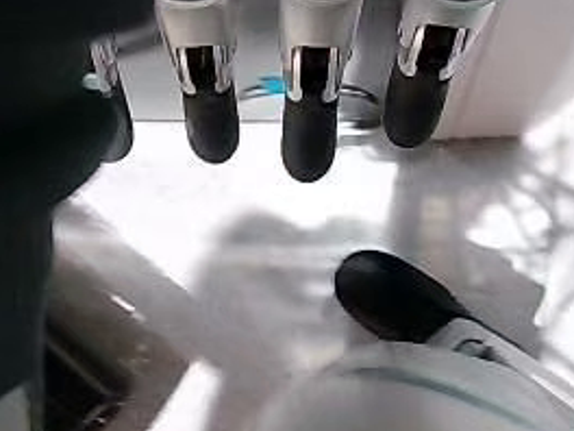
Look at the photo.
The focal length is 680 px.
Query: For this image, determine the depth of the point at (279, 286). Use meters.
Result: Around 0.640 m.
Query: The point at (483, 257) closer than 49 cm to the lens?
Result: Nope.
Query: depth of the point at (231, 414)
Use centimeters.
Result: Looks like 62.7 cm.
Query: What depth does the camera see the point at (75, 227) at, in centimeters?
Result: 65.7 cm.
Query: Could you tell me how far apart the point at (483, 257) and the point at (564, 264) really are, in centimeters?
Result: About 6.7 cm apart.
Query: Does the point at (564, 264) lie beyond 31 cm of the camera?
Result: Yep.
